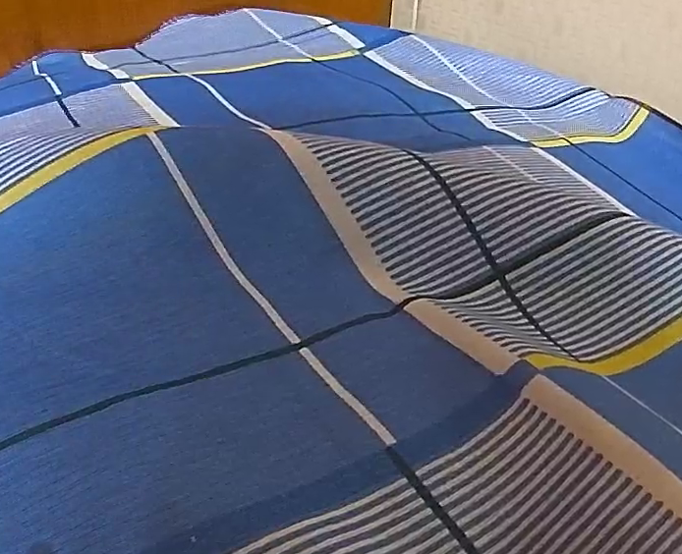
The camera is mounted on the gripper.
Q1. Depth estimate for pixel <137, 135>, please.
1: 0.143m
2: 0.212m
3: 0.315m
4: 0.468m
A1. 2

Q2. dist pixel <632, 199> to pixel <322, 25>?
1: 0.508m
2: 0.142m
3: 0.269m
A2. 3

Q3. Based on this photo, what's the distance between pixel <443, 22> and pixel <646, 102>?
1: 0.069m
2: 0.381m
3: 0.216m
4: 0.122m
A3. 3

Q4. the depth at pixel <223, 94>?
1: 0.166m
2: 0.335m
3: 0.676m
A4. 2

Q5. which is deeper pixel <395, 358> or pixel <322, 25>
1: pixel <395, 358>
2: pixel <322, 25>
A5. 2

